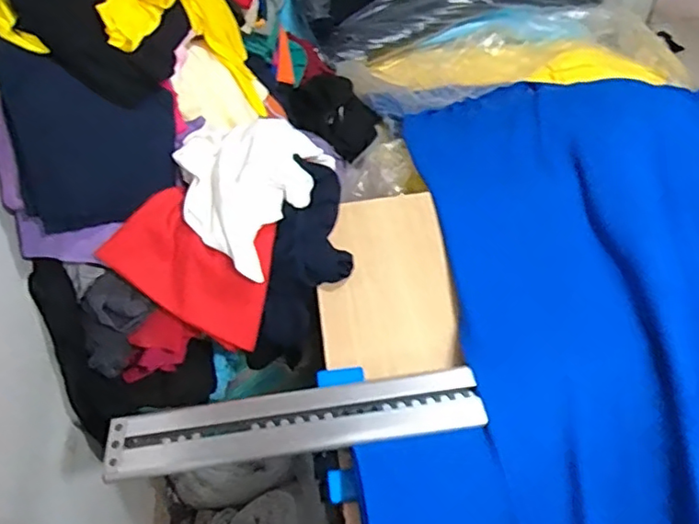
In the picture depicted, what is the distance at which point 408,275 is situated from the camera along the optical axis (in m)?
0.979

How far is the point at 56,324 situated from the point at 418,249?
0.615 meters

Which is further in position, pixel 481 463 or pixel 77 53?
pixel 77 53

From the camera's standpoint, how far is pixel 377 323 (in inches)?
36.74

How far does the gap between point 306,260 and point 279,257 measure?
1.85 inches

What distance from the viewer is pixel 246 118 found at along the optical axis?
49.19 inches

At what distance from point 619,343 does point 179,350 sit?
2.331 feet

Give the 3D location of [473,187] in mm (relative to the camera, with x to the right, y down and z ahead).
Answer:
(233, -141, 1118)

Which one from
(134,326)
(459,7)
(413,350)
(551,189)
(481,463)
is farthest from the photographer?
(459,7)

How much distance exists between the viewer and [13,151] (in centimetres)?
88.1

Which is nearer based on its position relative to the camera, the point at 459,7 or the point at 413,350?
the point at 413,350

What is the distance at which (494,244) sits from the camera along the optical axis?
38.96 inches

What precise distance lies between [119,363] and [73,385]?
8.4 cm

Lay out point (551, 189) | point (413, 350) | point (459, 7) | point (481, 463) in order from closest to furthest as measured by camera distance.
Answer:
point (481, 463) < point (413, 350) < point (551, 189) < point (459, 7)

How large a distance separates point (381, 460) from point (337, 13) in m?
1.773

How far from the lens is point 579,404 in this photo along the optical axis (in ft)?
2.501

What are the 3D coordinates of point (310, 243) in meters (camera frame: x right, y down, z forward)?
(-0.066, -0.032, 0.998)

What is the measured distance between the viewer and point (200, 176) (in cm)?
100.1

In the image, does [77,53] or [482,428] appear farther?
[77,53]

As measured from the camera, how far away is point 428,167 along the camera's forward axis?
1.205 meters

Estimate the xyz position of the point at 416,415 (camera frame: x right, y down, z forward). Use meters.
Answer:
(0.087, 0.202, 0.777)

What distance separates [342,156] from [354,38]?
0.524m

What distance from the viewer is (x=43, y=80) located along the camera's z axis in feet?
2.966
